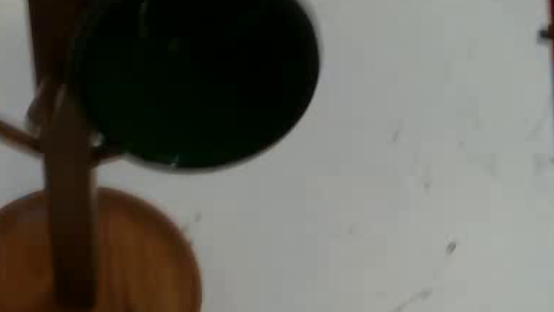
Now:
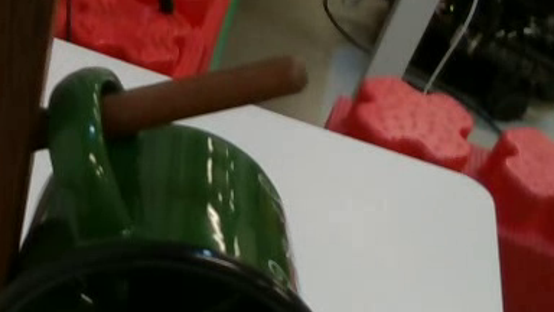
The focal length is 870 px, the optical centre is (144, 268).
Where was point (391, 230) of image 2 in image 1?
out of view
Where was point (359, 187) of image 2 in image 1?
out of view
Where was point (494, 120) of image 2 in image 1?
out of view
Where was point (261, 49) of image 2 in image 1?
out of view
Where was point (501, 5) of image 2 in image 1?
out of view
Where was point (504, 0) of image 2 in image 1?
out of view
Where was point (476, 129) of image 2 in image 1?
out of view
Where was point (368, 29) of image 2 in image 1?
out of view
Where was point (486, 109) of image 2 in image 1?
out of view
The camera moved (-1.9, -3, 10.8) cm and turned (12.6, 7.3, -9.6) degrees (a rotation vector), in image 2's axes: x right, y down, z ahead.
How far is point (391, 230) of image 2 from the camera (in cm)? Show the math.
Same point in image 1: out of view, so can't triangulate
Depth ≈ 67.2 cm
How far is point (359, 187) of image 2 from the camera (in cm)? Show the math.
Same point in image 1: out of view, so can't triangulate
Depth ≈ 70.3 cm
